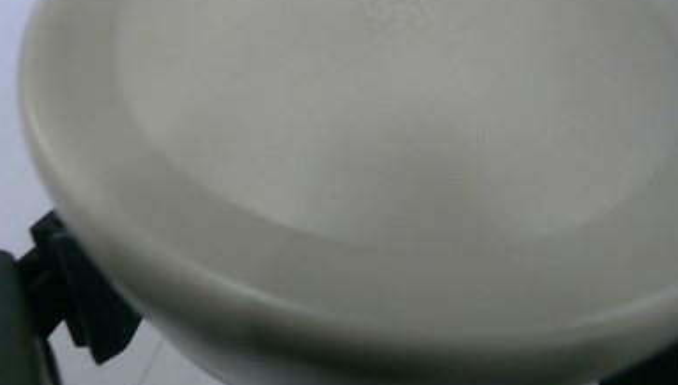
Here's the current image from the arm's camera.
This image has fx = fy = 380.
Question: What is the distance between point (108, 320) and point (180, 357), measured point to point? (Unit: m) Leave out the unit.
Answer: 0.109

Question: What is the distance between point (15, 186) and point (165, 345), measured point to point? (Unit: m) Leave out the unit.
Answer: 0.131

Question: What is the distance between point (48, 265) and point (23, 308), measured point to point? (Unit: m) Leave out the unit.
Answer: 0.014

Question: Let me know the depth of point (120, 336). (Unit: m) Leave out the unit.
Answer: 0.079

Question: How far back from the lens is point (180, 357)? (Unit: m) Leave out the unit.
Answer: 0.171

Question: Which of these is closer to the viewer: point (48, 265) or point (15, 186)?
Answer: point (48, 265)

